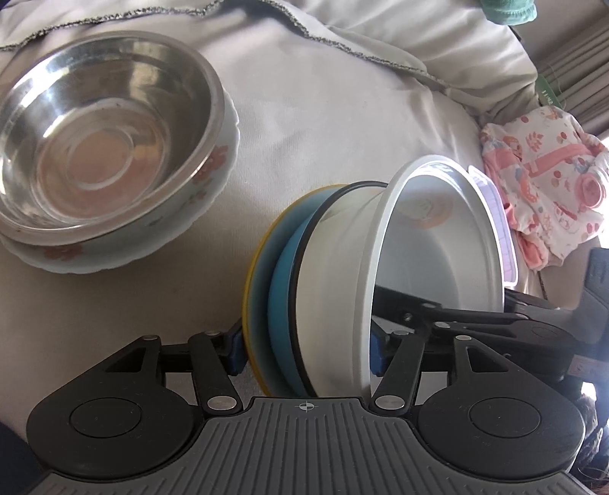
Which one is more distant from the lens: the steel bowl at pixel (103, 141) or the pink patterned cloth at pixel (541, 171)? the pink patterned cloth
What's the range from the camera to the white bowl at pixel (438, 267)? 17.4 centimeters
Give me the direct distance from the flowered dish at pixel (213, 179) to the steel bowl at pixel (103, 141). 10.3 centimeters
